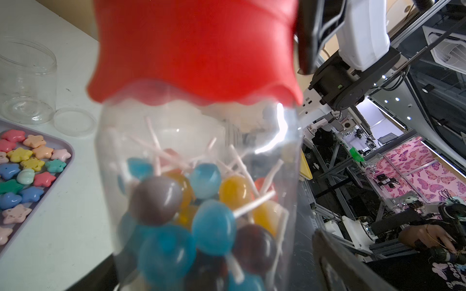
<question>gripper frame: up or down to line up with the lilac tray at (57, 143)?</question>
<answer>In the gripper's own frame, the vertical direction toward the lilac tray at (57, 143) is down.</answer>
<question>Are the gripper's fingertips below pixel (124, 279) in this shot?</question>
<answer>No.</answer>
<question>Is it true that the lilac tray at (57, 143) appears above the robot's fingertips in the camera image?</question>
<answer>Yes.</answer>
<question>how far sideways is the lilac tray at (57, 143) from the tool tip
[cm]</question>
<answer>31.6 cm left to line up with the lilac tray at (57, 143).</answer>
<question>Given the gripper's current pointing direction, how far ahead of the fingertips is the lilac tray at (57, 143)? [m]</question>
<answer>0.200 m forward.</answer>
